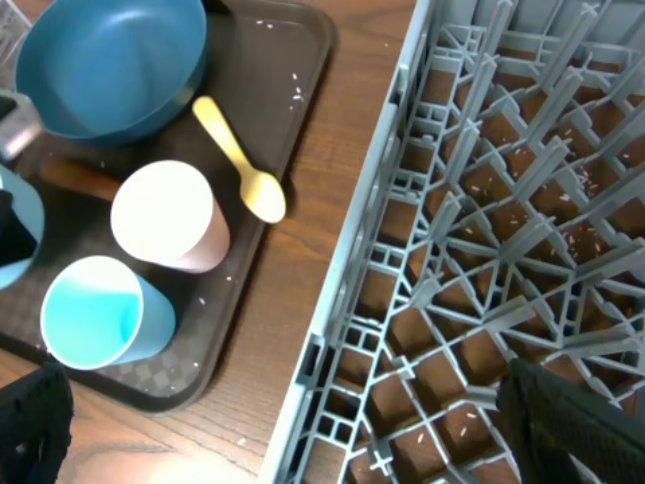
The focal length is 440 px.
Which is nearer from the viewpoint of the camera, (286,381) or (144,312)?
(144,312)

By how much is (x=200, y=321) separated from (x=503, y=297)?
0.776ft

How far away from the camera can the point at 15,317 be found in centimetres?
37.3

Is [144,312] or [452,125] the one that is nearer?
[144,312]

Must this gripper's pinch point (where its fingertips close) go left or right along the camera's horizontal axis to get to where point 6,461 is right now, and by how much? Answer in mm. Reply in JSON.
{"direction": "left", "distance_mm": 48}

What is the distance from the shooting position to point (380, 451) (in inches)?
11.77

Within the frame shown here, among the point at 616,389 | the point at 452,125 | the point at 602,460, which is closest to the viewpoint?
the point at 602,460

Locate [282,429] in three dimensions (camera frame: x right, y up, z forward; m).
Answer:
(-0.022, -0.104, 0.240)

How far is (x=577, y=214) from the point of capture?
0.359 m

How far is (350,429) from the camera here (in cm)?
31.9

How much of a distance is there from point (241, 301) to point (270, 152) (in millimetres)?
140

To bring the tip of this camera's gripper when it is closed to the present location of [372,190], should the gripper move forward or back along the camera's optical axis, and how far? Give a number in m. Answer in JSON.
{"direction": "forward", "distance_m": 0.214}

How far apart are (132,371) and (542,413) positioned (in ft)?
1.130

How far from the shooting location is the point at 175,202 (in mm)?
324

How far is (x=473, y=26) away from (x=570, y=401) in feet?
1.337

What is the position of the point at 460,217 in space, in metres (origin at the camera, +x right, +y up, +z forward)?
(0.108, 0.020, 0.360)

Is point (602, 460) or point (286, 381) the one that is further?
point (286, 381)

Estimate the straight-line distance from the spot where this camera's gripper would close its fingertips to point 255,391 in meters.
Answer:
0.265

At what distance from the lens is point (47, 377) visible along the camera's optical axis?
85 mm

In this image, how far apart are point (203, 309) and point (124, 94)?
0.247 m

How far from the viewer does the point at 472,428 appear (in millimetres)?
320

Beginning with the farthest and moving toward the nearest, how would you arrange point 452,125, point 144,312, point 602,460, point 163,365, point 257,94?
1. point 257,94
2. point 452,125
3. point 163,365
4. point 144,312
5. point 602,460

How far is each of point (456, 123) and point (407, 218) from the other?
9.5 centimetres

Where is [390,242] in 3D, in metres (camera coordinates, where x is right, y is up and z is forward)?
(0.054, -0.001, 0.362)

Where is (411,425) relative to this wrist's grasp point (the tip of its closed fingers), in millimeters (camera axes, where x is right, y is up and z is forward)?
(73, -95, 222)

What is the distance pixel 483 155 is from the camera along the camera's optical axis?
1.231ft

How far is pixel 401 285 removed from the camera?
1.144 feet
